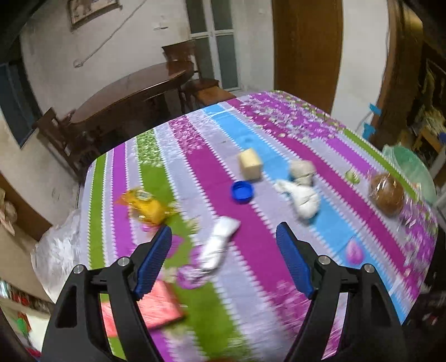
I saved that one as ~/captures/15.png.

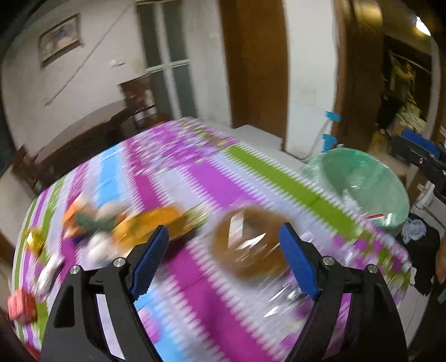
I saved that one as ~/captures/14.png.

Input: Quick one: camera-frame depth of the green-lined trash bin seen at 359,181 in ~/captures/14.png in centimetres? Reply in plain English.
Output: Its depth is about 35.4 cm.
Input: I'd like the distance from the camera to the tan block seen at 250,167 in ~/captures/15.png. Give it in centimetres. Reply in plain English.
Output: Approximately 28.3 cm.
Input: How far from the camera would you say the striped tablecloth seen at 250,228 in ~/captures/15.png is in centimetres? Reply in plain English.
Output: 24.7 cm or so.
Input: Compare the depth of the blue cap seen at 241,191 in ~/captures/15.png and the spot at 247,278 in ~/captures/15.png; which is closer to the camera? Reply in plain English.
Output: The spot at 247,278 in ~/captures/15.png is closer.
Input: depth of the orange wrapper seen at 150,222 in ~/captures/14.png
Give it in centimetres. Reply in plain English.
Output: Maybe 18.1 cm.
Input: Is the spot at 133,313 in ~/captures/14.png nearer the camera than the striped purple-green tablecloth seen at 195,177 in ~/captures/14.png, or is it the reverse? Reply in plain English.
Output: The spot at 133,313 in ~/captures/14.png is closer to the camera.
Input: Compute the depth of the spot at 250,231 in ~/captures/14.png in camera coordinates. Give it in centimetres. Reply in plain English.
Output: The depth is 15.8 cm.
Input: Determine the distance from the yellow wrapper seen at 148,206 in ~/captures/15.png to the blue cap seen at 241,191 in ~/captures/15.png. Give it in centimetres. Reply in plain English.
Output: 15.8 cm or so.
